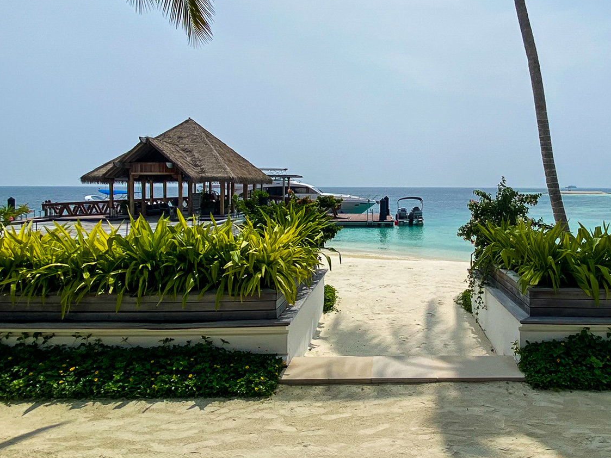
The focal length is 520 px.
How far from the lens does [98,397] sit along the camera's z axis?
422 centimetres

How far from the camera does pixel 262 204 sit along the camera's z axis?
23.6 ft

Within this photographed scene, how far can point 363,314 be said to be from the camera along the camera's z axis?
23.0 ft

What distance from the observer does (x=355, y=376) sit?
14.1ft

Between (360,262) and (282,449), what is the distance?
862cm

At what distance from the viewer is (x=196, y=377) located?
424 centimetres

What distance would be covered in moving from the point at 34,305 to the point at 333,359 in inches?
100

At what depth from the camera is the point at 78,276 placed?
4.88m

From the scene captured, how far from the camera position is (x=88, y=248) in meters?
5.13

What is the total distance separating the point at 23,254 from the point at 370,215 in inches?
1120

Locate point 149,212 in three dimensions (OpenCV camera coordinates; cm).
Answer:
(-590, -73, 2181)

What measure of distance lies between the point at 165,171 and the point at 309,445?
16.7 metres

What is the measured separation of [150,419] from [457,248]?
1968 centimetres

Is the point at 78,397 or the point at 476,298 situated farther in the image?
the point at 476,298

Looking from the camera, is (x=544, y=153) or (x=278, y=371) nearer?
(x=278, y=371)

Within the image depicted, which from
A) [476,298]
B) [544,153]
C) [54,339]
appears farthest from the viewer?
[544,153]

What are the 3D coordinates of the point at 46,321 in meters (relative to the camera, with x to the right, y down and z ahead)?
(-2.09, 0.74, 4.88)

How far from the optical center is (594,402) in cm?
352

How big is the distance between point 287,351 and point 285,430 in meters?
1.07

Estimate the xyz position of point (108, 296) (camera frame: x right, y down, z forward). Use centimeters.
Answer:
(-160, 54, 479)

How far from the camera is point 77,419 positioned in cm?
389

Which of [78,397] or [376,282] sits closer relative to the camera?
[78,397]

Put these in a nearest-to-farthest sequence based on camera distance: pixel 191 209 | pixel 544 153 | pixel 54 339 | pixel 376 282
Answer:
1. pixel 54 339
2. pixel 544 153
3. pixel 376 282
4. pixel 191 209
